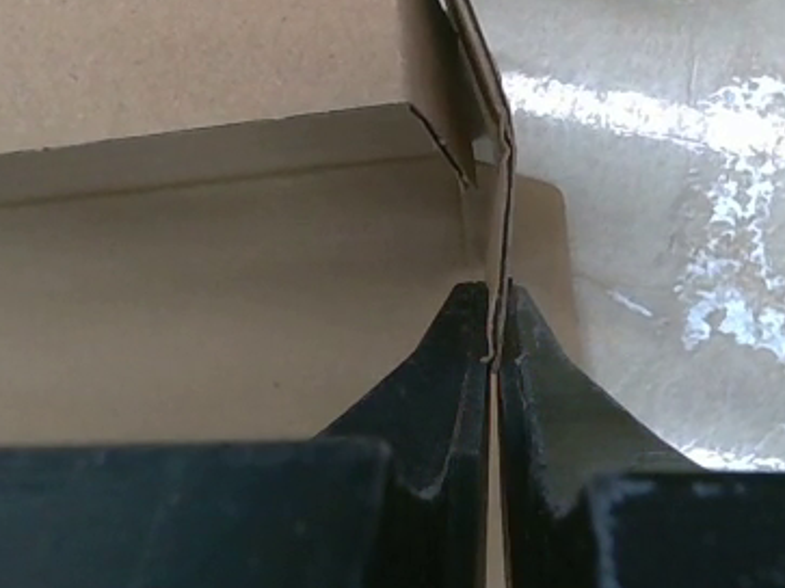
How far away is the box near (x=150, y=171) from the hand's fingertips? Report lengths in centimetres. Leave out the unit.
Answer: 13.0
